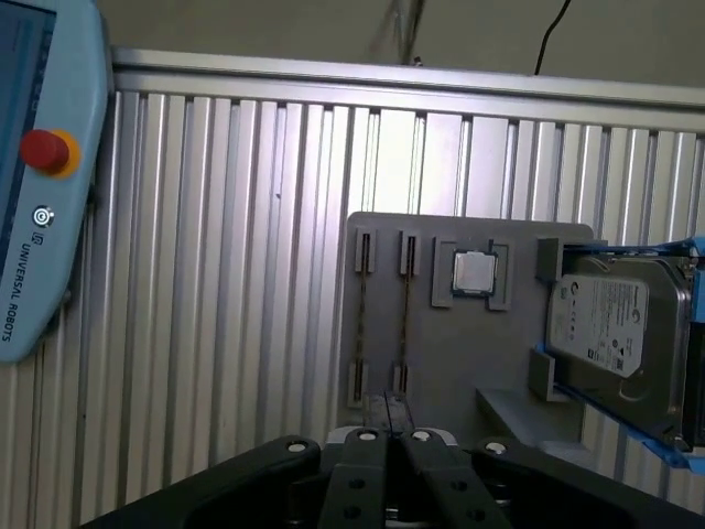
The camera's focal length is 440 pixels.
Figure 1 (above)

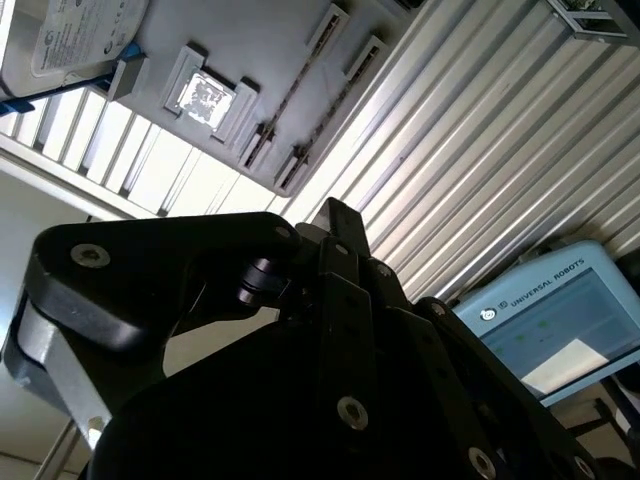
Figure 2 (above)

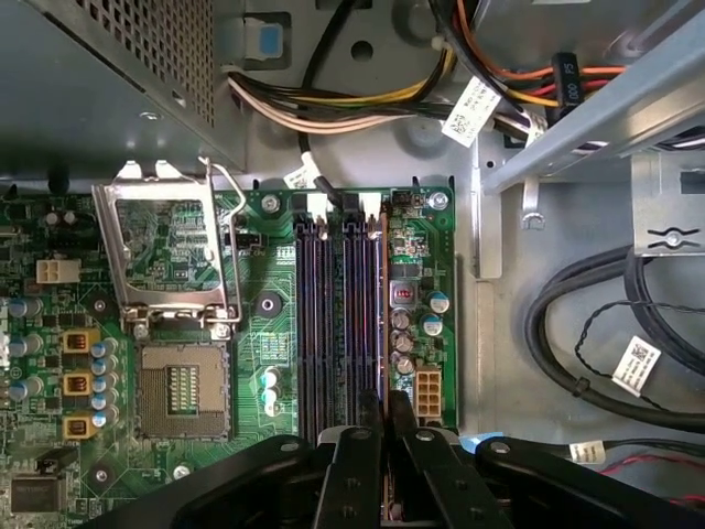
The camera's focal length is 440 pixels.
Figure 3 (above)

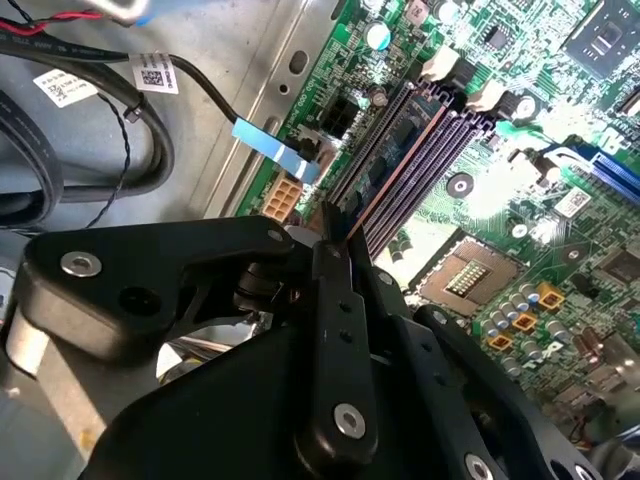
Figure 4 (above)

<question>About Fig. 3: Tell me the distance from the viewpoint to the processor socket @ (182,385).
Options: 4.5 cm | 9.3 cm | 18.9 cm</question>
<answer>18.9 cm</answer>
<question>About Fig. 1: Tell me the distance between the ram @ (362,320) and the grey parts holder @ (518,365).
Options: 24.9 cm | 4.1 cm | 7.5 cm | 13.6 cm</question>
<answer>13.6 cm</answer>
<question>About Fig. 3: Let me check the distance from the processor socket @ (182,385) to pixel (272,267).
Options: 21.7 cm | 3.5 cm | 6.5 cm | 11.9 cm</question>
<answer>6.5 cm</answer>
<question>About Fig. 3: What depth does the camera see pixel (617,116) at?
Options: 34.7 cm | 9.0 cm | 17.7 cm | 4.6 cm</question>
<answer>9.0 cm</answer>
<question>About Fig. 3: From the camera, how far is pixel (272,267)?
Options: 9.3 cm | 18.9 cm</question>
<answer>18.9 cm</answer>
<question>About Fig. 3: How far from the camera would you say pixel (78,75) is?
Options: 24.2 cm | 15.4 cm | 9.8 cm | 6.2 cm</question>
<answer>9.8 cm</answer>
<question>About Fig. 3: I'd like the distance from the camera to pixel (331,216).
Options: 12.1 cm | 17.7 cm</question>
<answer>17.7 cm</answer>
